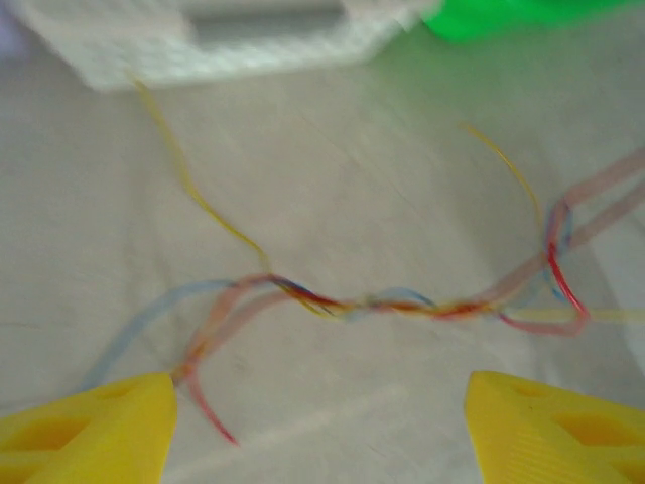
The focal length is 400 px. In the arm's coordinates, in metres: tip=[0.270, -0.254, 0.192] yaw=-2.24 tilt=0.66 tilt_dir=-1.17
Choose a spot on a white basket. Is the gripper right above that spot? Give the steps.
White basket: at (106, 37)
Spot straight below the gripper: (225, 327)
Error right in the image ≈ -0.063 m
Error up in the image ≈ 0.130 m
Image right, in the arm's axes = (cos(yaw), sin(yaw)) = (cos(-2.24), sin(-2.24)) = (-0.620, -0.784)
Image up, in the arm's axes = (-sin(yaw), cos(yaw)) = (0.784, -0.620)
Move = error right × image right + error up × image up = -0.063 × (-0.620, -0.784) + 0.130 × (0.784, -0.620) = (0.141, -0.031) m
Target = tip + move = (0.270, -0.254) + (0.141, -0.031) = (0.411, -0.285) m
Length of the move = √(0.141² + (-0.031)²) = 0.144 m
Lined up (within 0.02 m)? 0.144 ≥ 0.02, so no
